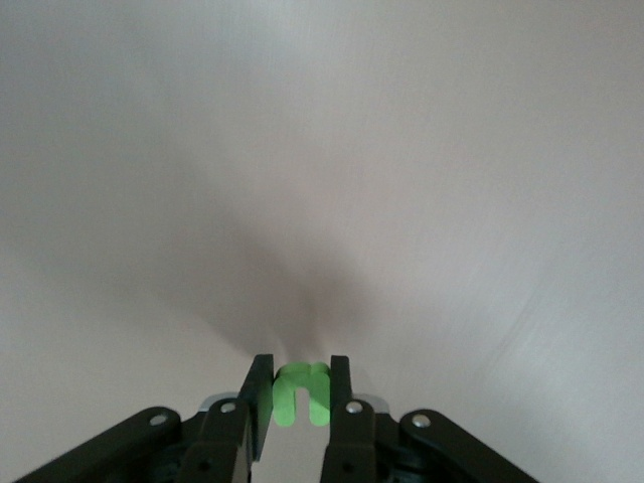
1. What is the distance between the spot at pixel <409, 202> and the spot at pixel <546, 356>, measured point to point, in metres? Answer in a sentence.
The actual distance between the spot at pixel <409, 202> and the spot at pixel <546, 356> is close to 0.09 metres.
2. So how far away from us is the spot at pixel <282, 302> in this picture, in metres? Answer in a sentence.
The z-distance from the camera to the spot at pixel <282, 302> is 0.17 metres.
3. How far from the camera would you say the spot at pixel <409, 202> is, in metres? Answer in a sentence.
The spot at pixel <409, 202> lies at roughly 0.17 metres from the camera.
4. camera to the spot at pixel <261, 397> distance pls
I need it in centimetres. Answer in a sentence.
The spot at pixel <261, 397> lies at roughly 13 centimetres from the camera.
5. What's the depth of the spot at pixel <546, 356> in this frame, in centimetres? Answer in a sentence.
From where the picture was taken, the spot at pixel <546, 356> is about 17 centimetres away.
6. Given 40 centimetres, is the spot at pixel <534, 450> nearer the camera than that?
yes
